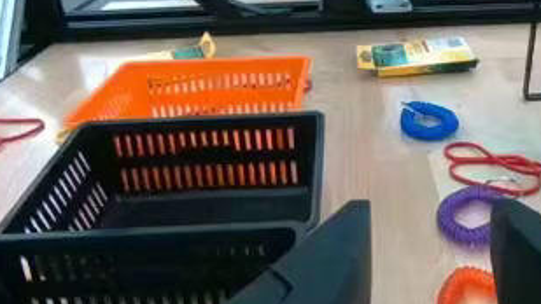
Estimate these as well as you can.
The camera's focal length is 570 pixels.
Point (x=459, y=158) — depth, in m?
0.404 m
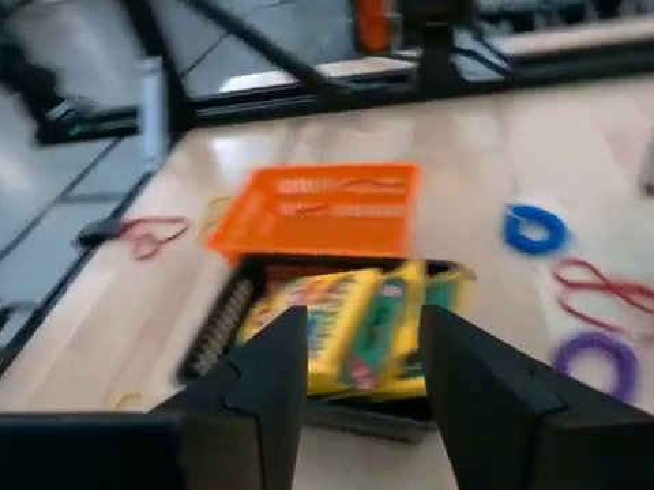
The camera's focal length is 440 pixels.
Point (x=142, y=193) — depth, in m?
0.539 m
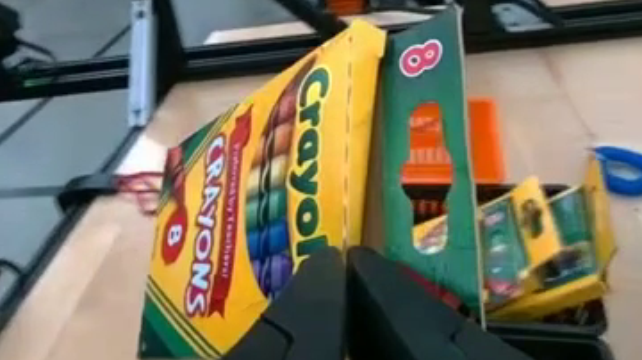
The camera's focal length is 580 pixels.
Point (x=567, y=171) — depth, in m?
0.446 m
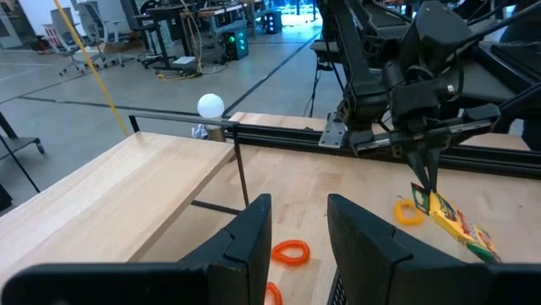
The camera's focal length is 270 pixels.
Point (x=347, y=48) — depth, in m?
0.555 m
